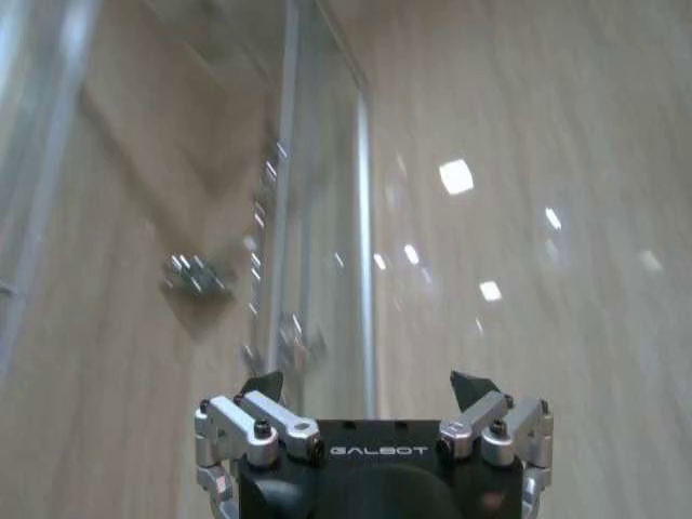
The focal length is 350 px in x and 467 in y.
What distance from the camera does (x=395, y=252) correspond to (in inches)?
40.90

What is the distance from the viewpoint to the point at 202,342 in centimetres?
128.1

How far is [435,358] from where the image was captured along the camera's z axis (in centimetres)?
91.6

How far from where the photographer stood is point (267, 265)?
1.20 m

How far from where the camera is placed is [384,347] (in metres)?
0.99

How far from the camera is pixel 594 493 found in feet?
2.32
